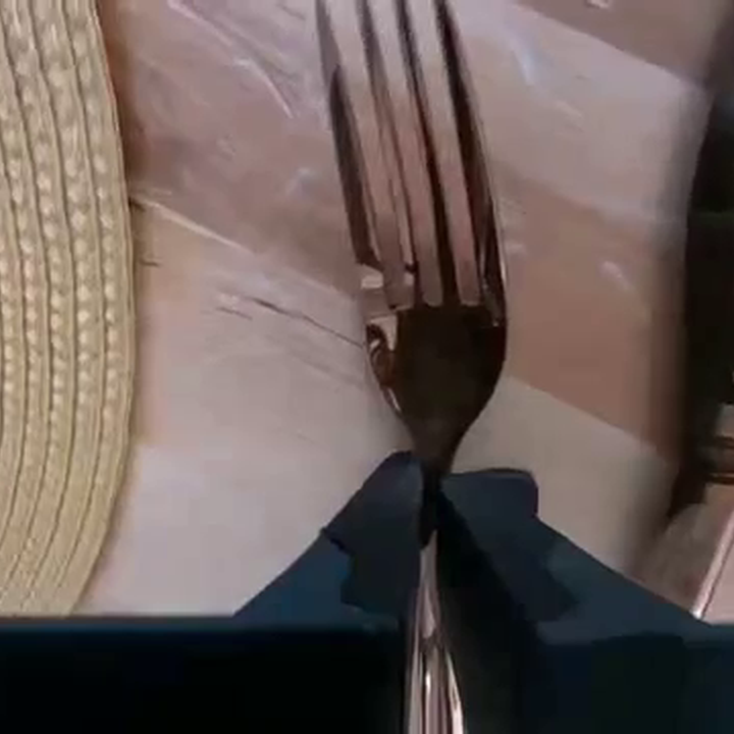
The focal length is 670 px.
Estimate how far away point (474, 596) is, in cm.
7.6
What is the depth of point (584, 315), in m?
0.088
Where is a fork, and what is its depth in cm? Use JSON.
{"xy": [433, 268], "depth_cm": 9.0}
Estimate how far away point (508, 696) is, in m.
0.066
